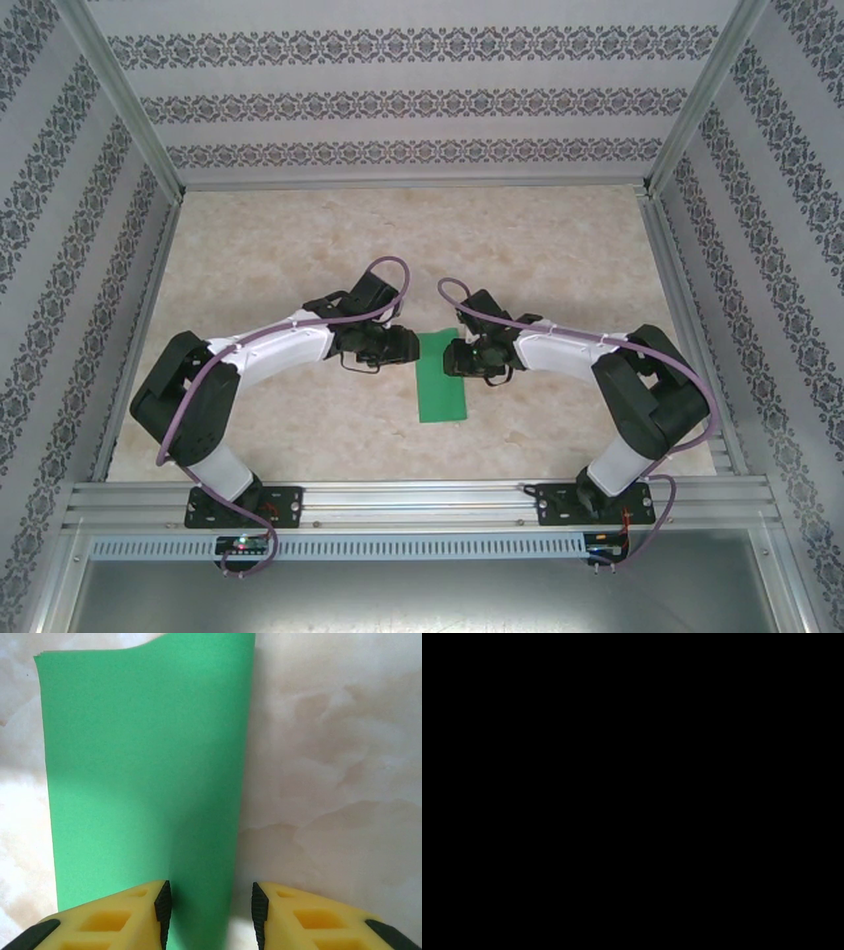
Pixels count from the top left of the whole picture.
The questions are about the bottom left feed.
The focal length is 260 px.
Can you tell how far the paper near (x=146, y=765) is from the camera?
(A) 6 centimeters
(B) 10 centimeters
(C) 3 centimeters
B
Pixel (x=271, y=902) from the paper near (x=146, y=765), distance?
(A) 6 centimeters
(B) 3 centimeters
A
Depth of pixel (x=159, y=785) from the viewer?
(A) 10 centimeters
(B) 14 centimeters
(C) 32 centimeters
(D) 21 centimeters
A
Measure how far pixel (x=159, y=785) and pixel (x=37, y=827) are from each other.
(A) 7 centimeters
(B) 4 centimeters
A
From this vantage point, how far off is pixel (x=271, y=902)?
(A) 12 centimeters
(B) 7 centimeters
B
